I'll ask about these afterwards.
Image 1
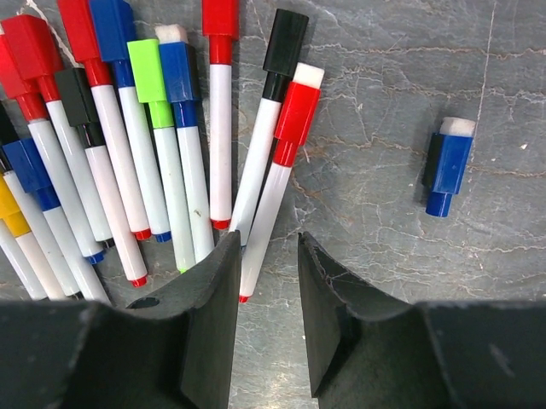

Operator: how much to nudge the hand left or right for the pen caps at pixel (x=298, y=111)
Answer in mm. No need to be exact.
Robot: 12 millimetres right
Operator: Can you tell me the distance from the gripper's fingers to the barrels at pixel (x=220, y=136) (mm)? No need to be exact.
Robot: 51 millimetres
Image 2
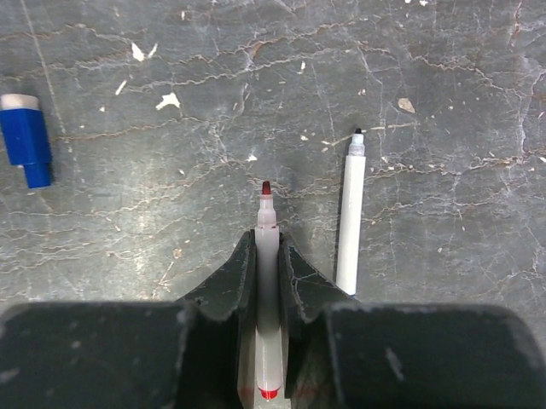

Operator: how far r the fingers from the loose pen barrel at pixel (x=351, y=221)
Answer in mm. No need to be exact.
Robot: 41 millimetres
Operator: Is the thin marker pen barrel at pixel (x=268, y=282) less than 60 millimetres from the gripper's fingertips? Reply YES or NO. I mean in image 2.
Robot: YES
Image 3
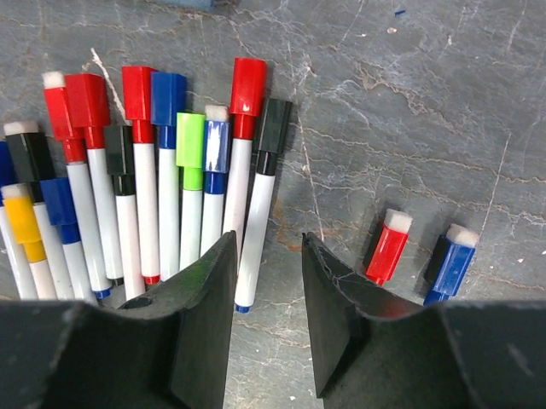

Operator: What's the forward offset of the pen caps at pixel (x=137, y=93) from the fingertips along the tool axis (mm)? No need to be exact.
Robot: 50 millimetres
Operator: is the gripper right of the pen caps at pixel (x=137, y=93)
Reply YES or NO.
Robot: YES
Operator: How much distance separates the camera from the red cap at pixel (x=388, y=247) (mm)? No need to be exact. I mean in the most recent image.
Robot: 145 millimetres
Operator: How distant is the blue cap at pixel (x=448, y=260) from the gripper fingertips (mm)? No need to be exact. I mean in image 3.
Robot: 79 millimetres
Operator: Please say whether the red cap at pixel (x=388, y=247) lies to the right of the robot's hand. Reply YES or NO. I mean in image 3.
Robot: YES
